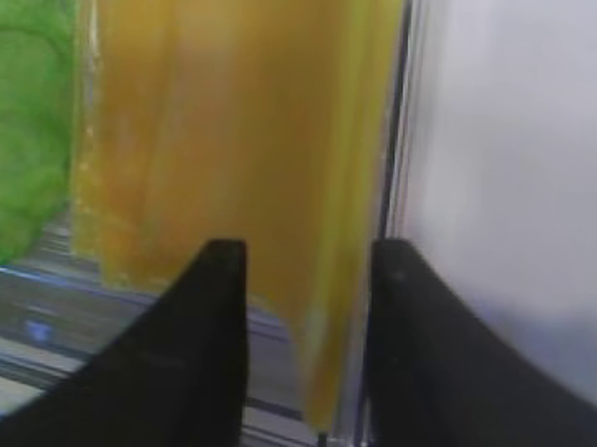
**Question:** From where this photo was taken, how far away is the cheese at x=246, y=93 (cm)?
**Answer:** 16.8

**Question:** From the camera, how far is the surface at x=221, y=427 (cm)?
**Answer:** 10.0

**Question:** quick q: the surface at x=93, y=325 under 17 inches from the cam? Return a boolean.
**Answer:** True

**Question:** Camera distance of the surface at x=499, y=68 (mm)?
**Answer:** 192

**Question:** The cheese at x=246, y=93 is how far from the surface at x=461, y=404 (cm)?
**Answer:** 10.6

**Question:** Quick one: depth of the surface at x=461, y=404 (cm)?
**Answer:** 7.5

